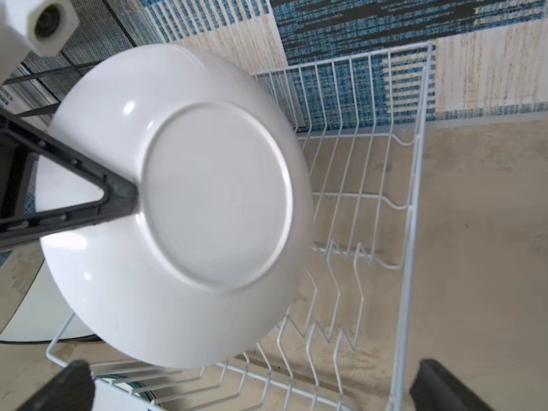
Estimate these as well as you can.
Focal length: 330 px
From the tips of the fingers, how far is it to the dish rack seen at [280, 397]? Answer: approx. 11.2 inches
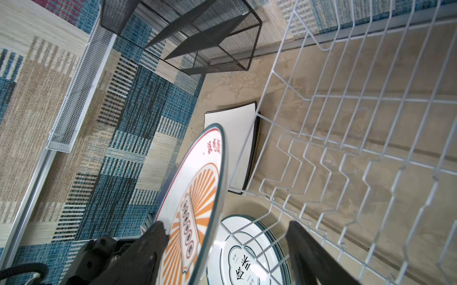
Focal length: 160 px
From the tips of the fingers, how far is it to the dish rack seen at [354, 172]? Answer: approx. 10.9 inches
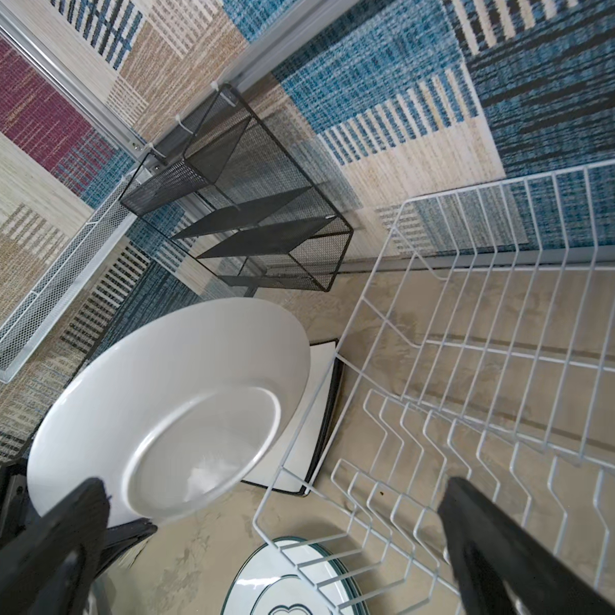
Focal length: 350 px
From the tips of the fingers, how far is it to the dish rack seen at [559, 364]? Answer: approx. 16.1 inches
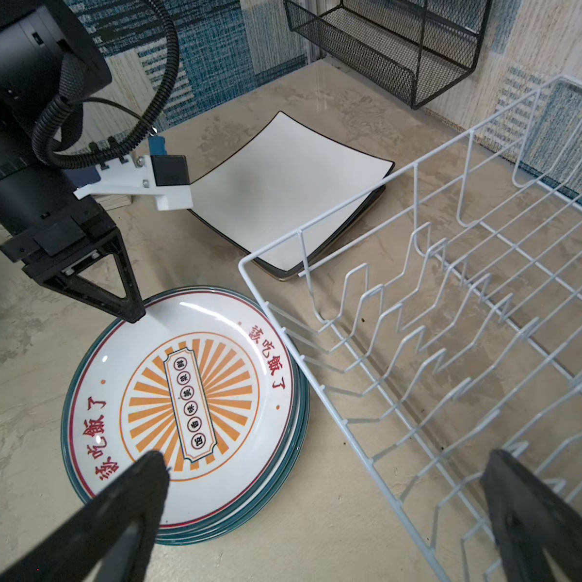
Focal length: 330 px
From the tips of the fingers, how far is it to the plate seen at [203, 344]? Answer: approx. 11.2 inches
